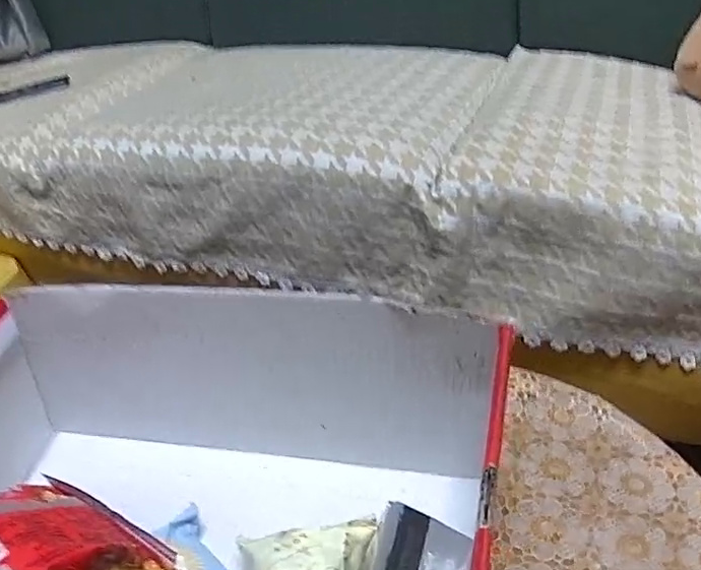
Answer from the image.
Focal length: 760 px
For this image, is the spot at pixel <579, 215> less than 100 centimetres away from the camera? Yes
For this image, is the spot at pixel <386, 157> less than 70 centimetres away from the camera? No
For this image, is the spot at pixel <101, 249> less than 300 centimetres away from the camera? Yes
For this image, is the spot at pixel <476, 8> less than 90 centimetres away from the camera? No
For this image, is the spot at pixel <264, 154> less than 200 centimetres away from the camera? Yes
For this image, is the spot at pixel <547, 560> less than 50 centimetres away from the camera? Yes
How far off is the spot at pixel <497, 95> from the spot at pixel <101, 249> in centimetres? 64.4 centimetres
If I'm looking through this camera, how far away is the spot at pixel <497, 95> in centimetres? 110.0 centimetres
